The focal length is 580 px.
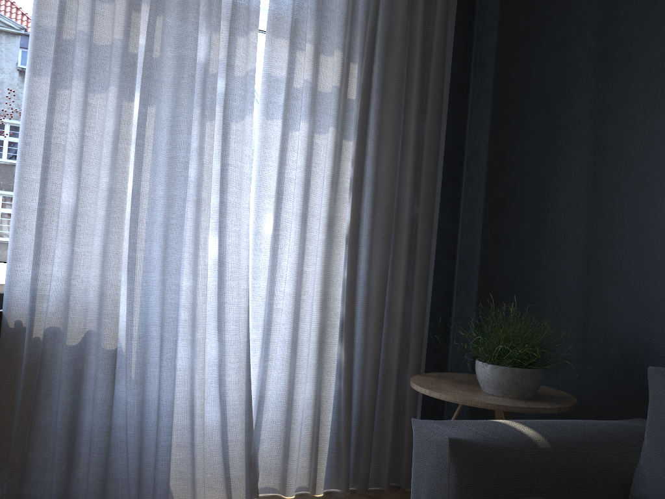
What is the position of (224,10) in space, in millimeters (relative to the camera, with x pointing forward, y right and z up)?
(2419, -454, 1041)

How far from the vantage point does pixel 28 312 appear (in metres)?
2.10

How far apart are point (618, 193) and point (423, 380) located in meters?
1.01

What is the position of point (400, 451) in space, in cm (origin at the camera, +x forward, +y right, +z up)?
(275, 32, -92)

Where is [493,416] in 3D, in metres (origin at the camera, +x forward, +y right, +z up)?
(2.68, 0.75, -0.73)

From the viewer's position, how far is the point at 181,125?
2.29 meters

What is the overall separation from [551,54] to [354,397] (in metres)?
1.76

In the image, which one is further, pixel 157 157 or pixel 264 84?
pixel 264 84

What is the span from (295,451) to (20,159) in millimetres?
1601

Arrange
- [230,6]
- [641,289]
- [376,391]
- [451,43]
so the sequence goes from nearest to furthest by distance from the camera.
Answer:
[641,289] < [230,6] < [376,391] < [451,43]

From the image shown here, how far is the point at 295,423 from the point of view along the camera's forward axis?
2.49m

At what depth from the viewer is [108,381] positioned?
219cm

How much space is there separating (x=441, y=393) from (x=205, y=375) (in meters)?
0.98

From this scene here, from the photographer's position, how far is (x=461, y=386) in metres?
2.10

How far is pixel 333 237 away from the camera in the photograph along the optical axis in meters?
2.56

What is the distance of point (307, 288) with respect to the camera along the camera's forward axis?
8.24 ft

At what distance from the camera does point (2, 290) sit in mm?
2212

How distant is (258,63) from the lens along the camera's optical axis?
286cm

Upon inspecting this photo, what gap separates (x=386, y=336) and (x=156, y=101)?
1426 mm

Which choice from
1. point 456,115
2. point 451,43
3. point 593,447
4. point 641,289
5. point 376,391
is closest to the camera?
point 593,447

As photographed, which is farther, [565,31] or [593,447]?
[565,31]

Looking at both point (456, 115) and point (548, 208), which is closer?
point (548, 208)

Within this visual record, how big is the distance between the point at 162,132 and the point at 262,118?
427 millimetres
